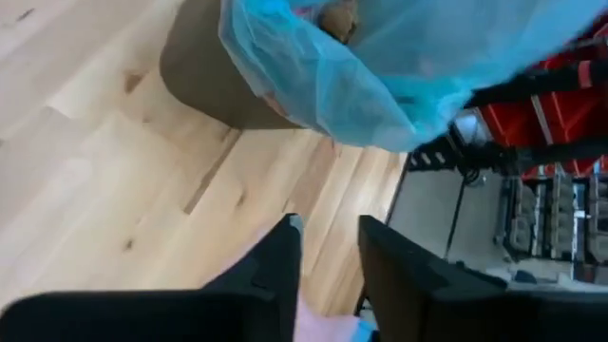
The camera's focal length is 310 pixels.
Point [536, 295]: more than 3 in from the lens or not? no
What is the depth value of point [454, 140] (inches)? 33.2 in
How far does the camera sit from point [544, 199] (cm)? 285.2 cm
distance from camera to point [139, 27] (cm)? 34.3 cm
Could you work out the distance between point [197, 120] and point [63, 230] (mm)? 180 mm
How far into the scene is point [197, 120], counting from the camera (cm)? 38.4 cm
